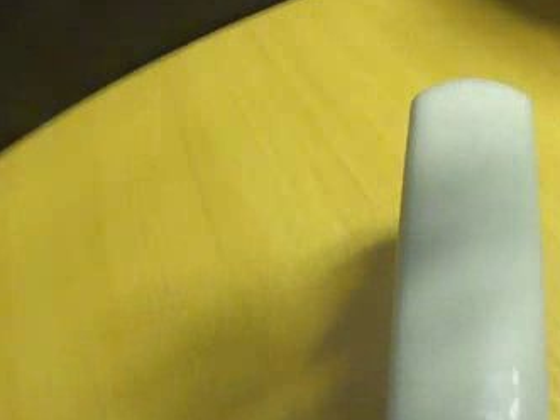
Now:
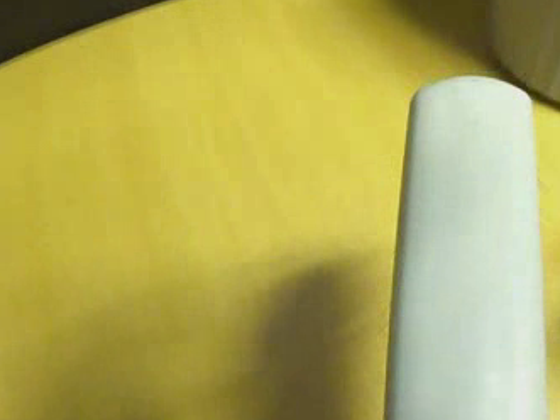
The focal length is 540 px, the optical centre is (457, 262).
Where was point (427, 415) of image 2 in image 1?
moved
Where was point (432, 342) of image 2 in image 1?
moved
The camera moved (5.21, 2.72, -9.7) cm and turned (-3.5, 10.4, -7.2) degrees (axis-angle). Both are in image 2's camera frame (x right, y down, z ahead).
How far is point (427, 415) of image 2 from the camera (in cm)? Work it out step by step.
In image 1: it moved, so can't triangulate
Estimated depth ≈ 10.7 cm
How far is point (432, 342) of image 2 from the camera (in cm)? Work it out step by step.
In image 1: it moved, so can't triangulate
Estimated depth ≈ 11.4 cm
